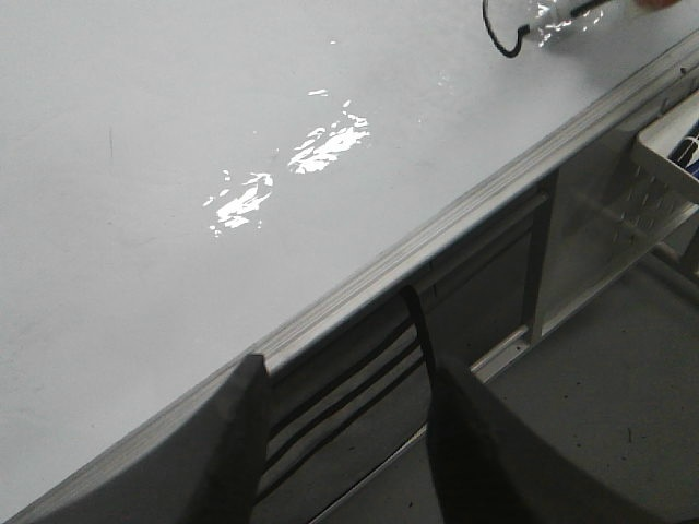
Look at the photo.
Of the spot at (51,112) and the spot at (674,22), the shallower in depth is the spot at (51,112).
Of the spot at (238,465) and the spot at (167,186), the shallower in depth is the spot at (238,465).
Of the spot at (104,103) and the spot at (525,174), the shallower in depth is the spot at (104,103).
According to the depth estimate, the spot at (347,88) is 11.5 inches from the camera.
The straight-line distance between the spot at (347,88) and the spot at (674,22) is 9.1 inches.
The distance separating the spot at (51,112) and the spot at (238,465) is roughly 8.7 inches.
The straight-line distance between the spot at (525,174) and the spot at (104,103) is 9.2 inches.
